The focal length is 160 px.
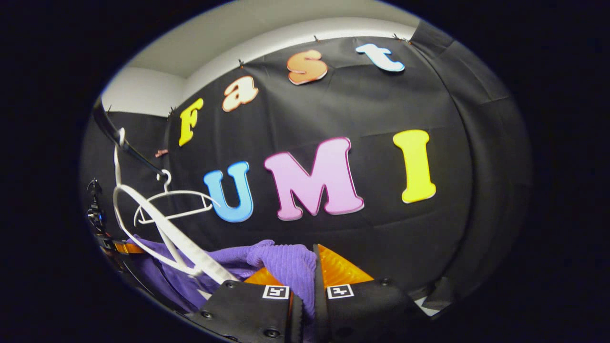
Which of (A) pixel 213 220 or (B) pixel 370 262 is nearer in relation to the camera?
(B) pixel 370 262

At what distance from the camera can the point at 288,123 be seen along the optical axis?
0.553m

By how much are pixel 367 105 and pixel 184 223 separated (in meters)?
1.281

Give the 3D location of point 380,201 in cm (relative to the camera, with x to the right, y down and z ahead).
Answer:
(24.6, 9.8, 45.4)

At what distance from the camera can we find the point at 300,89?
0.540m

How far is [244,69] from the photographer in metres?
0.629

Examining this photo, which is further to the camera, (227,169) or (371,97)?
(227,169)

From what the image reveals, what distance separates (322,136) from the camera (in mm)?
514

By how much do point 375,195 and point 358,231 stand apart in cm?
15.6

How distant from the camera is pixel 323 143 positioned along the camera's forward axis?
0.509m

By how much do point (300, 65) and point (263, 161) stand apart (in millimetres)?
548

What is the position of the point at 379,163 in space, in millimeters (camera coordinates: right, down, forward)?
(240, -46, 454)

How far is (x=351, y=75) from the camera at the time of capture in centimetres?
48.1

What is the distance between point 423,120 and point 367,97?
0.782 feet

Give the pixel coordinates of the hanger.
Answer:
(162, 228)

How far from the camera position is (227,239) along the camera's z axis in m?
0.668

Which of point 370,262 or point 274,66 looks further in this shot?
point 274,66

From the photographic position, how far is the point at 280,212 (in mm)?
568
